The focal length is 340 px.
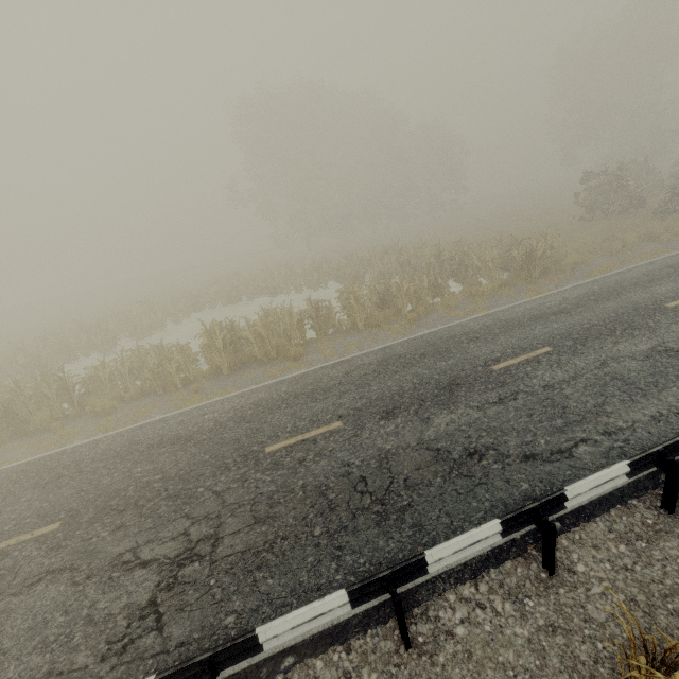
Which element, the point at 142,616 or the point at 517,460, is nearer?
the point at 142,616

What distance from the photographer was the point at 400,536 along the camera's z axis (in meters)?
5.01

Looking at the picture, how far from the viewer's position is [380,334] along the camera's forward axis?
13.1m

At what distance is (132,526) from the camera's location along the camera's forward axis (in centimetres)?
618

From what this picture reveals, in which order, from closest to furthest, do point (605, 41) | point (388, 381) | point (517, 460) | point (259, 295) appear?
point (517, 460) < point (388, 381) < point (259, 295) < point (605, 41)

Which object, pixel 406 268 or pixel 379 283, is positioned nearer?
pixel 379 283

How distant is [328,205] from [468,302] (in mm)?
31210

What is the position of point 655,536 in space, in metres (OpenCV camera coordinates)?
(4.15, 2.59, 4.47)

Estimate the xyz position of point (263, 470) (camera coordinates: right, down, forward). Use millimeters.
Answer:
(-1527, 2638, 6836)

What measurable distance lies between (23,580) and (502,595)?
737 cm

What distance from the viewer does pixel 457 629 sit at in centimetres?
398

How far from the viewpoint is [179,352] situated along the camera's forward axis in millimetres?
12602

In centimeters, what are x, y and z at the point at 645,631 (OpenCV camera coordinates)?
(327, 313, 363)

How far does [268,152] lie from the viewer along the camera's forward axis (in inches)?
1323

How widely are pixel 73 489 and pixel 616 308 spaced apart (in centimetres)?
1520

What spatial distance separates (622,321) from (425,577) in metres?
9.06

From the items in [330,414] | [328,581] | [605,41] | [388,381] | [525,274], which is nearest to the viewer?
[328,581]

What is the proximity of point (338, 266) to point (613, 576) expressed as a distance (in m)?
21.0

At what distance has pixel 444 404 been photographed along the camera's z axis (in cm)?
761

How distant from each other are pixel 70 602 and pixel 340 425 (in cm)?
519

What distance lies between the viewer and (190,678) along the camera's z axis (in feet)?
11.5

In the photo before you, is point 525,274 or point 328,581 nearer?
point 328,581
